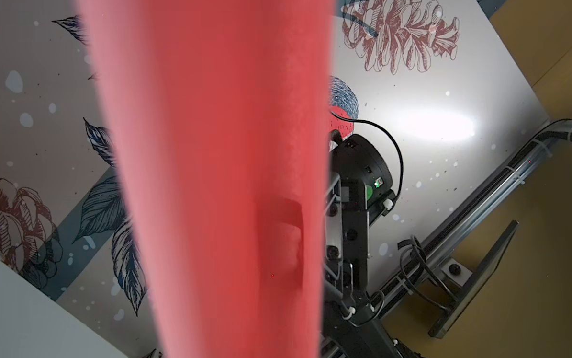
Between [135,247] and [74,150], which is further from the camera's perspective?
[135,247]

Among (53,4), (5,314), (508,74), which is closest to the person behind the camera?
(5,314)

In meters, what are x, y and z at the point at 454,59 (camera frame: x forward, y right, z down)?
(0.659, 0.329, -0.216)

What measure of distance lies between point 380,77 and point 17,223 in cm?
74.5

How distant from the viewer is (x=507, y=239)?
0.548 m

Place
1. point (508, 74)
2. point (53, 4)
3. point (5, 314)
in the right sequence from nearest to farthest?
point (5, 314), point (53, 4), point (508, 74)

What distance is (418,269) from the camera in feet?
2.206

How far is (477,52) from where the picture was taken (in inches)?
26.07

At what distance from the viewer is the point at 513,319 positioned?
2.790 feet

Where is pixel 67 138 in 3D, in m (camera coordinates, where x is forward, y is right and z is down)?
(0.585, -0.402, -0.068)

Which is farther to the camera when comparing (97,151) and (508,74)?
(508,74)

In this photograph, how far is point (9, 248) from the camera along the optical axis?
602 mm

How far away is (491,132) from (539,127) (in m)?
0.106

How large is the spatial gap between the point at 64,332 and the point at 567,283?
1.165m

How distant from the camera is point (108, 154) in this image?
600 mm

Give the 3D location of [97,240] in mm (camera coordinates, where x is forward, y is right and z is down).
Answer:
(623, -375, 115)

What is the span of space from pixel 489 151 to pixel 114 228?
2.584ft

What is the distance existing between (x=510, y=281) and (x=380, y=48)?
65.0cm

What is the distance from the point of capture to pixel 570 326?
87.1 centimetres

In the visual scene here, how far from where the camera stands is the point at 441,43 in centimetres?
65.0

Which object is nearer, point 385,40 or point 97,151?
point 97,151

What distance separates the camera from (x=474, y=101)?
679 millimetres

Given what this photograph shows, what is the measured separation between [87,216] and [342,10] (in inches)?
23.82
